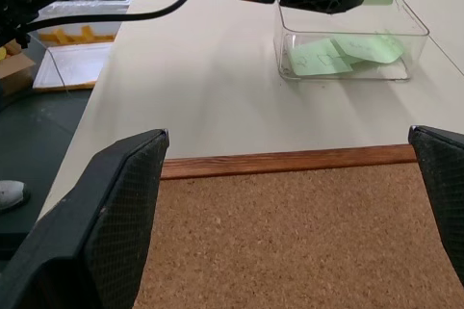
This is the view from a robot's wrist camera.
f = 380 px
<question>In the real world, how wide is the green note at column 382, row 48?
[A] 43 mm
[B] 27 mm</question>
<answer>[B] 27 mm</answer>
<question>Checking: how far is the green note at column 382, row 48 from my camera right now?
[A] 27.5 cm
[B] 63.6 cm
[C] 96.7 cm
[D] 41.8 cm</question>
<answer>[D] 41.8 cm</answer>
